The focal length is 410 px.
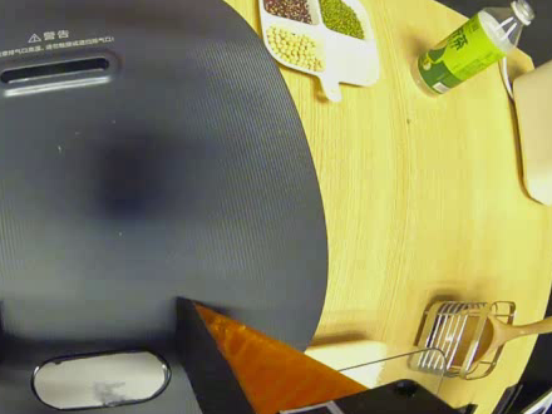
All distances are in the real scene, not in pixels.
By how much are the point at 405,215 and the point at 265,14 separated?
0.30m

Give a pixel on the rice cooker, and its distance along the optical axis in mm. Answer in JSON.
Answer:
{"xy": [85, 175], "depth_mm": 142}

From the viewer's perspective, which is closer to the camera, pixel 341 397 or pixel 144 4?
pixel 341 397

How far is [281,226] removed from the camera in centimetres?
17.5

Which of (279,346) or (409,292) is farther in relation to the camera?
(409,292)

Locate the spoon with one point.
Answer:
(506, 333)

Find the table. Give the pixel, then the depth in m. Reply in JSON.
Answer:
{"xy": [412, 200], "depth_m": 0.457}

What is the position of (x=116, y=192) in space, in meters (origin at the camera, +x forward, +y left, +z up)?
(0.147, 0.062, 0.006)

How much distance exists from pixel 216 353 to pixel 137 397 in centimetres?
5.1

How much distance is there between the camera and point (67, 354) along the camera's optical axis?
132 mm

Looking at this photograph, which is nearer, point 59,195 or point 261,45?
point 59,195

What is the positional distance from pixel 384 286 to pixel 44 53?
39.1 cm

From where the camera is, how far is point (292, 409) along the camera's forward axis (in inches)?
3.60

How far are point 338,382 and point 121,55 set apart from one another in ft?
0.55

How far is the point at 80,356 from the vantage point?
0.13 meters

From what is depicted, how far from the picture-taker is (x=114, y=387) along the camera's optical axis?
0.14 meters

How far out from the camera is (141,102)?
0.513 feet

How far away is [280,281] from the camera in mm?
172

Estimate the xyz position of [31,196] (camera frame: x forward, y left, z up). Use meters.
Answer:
(0.132, 0.092, 0.003)

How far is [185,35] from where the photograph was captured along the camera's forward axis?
0.562ft
